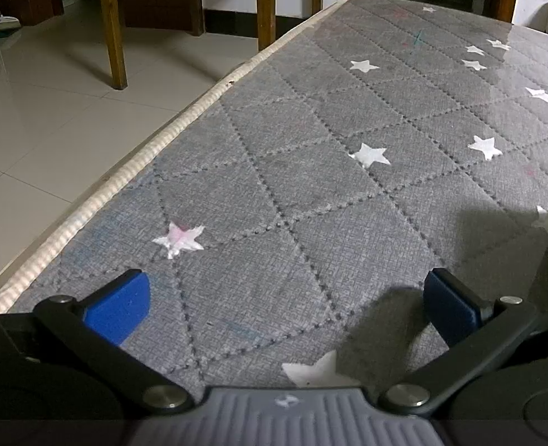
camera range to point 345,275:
0.17 meters
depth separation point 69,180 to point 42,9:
1.43 meters
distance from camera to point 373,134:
0.24 meters
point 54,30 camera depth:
2.49 meters
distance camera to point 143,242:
0.18 meters
